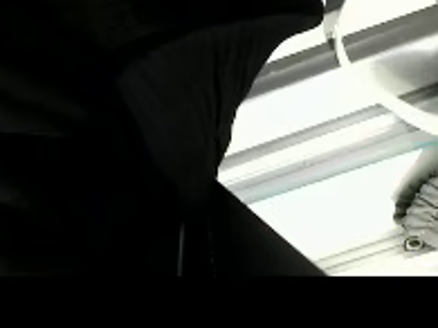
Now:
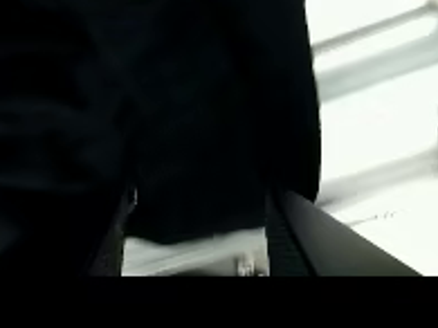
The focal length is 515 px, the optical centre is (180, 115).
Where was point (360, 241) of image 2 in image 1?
on the gripper
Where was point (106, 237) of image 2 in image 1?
on the gripper
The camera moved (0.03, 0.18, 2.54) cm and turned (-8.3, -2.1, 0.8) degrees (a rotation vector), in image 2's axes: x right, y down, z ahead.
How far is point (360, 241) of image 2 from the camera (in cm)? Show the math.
Match in image 1: it moves with the camera, so can't triangulate
Depth by eye ≈ 11.8 cm
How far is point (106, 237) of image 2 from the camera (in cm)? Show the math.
Match in image 1: it moves with the camera, so can't triangulate
Depth by eye ≈ 13.5 cm
